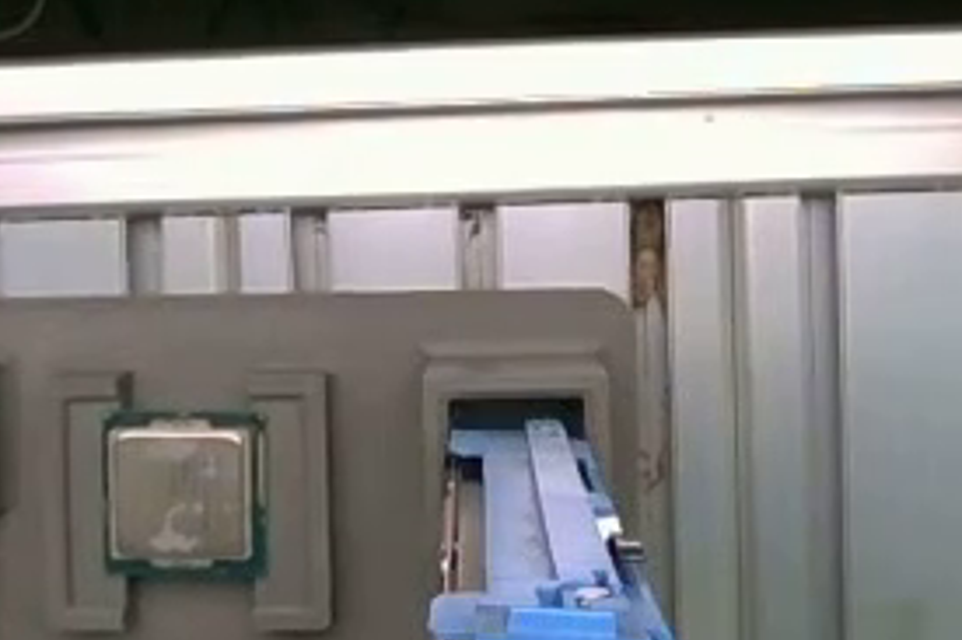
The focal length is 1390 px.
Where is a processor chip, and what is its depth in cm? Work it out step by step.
Location: (180, 470)
Endpoints: (183, 417), (183, 571)
Apparent size = 571 − 417 = 154 px
True size ≈ 3.5 cm
Depth = focal length × true size / apparent size = 1390 × 3.5 / 154 = 31.6 cm
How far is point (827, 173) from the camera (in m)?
0.32
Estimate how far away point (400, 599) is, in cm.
32.1
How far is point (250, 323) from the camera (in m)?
0.32
